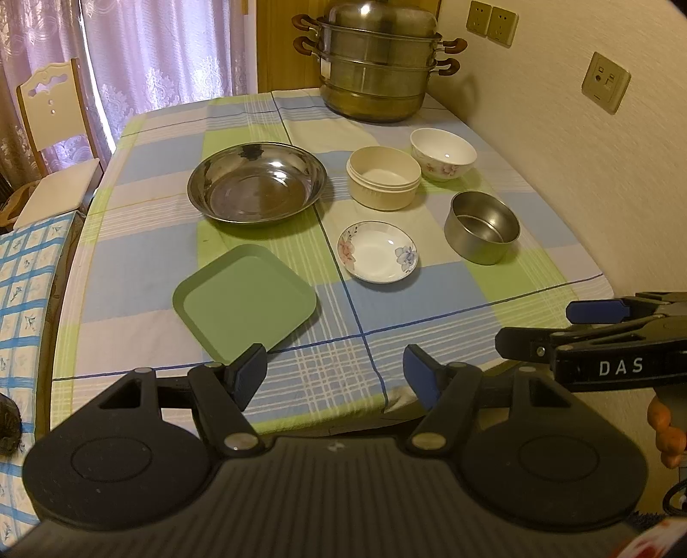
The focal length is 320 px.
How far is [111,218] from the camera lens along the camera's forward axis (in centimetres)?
43.9

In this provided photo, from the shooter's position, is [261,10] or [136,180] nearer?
[136,180]

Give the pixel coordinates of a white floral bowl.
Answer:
(443, 153)

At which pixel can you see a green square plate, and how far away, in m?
[244,300], 0.371 m

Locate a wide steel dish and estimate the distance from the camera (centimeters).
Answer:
(257, 184), 50.6 centimeters

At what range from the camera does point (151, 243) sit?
1.360ft

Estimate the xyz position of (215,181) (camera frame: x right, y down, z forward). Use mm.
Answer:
(-199, -150, 492)

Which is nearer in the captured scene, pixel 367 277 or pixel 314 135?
pixel 367 277

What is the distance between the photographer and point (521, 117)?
56.5 centimetres

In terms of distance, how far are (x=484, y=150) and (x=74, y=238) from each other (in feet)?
4.18

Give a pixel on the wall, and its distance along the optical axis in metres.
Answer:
(601, 171), 0.409 metres

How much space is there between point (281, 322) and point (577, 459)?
333mm

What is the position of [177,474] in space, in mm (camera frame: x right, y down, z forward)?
(-30, 38, 46)

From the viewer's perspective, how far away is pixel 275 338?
0.34 metres

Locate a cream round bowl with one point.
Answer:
(384, 177)

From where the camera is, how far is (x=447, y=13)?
654 mm

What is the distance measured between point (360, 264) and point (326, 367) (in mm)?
148

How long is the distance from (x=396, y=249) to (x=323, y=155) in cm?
26.3

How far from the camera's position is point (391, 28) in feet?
1.64

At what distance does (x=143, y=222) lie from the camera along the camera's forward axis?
17.28 inches

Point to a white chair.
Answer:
[47, 142]

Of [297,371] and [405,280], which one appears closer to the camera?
[297,371]

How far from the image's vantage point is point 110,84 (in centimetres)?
117.0
